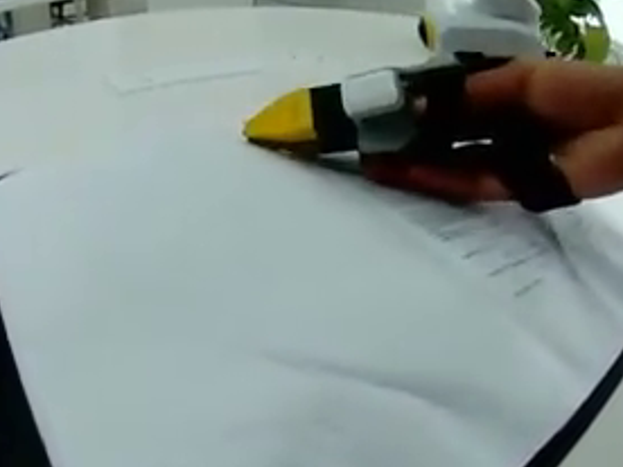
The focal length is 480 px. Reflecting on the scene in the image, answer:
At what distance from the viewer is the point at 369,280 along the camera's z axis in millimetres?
206

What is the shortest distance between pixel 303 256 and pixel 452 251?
0.253 ft

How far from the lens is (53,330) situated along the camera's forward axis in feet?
0.534

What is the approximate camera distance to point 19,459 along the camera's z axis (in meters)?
0.116

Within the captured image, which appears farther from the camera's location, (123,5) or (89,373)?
(123,5)

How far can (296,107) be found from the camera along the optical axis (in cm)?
27.1

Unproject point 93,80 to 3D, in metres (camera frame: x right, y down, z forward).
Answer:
(-0.226, -0.179, 0.466)

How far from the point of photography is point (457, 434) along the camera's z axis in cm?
14.5

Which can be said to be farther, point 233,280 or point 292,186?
point 292,186

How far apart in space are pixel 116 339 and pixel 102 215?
0.093 meters

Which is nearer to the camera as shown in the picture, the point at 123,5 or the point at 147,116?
the point at 147,116

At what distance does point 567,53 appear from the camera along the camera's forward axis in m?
0.829

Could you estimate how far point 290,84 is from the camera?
47.9 cm

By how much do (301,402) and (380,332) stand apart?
0.047m

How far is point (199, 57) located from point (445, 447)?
1.771 ft

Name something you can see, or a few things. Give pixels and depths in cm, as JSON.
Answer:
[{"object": "blank page", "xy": [247, 341], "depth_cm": 16.9}]

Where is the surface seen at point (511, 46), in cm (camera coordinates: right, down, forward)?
(11.9, -11.4, 24.8)

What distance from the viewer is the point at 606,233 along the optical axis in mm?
292
